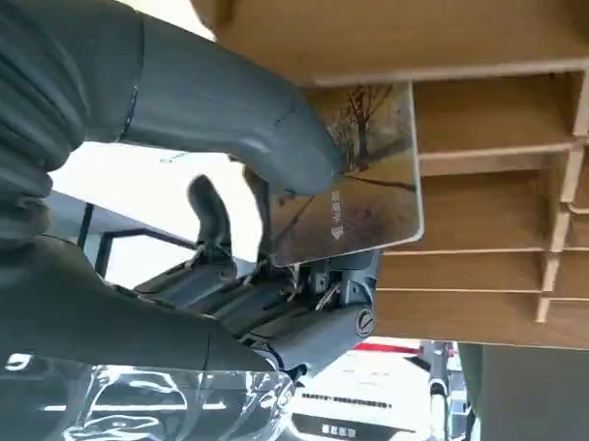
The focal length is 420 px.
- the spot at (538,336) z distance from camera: 8 inches
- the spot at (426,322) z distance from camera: 9 inches
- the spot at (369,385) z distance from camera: 288 inches
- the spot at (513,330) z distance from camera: 8 inches
